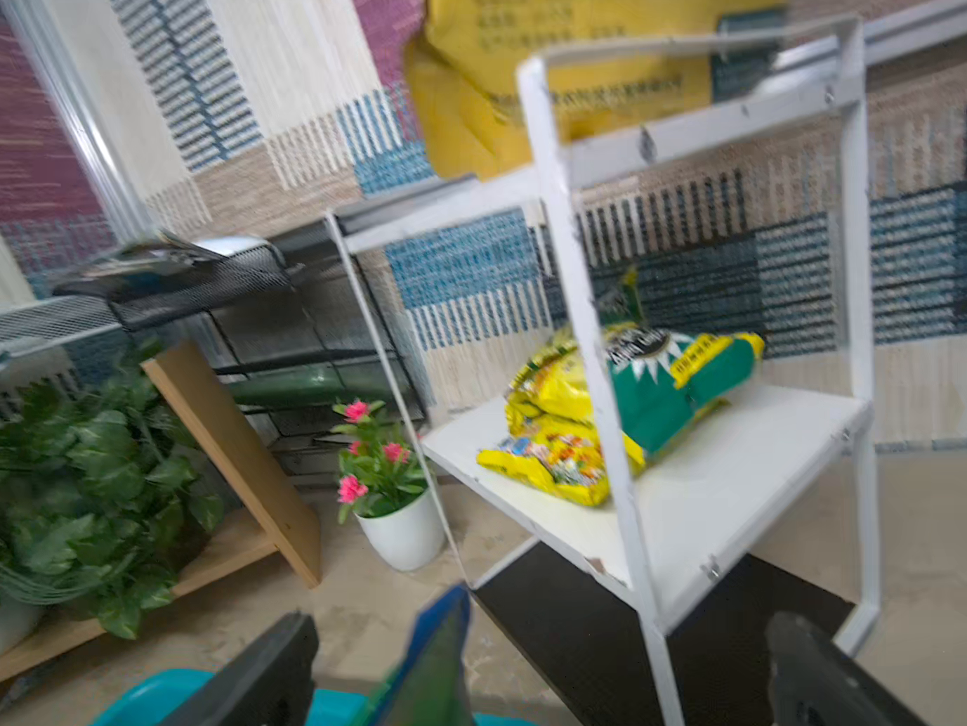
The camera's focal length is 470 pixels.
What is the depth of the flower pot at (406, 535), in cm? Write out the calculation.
Actual size ≈ 8.0 cm
Edge pixels: (373, 548), (440, 522)
Size in the image = √((440 - 373)² + (548 - 522)²) = 72 px
Depth = focal length · actual size / size in the image = 470 · 8.0 / 72 = 52.2 cm
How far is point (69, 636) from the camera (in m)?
0.490
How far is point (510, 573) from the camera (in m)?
0.500
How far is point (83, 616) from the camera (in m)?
0.508
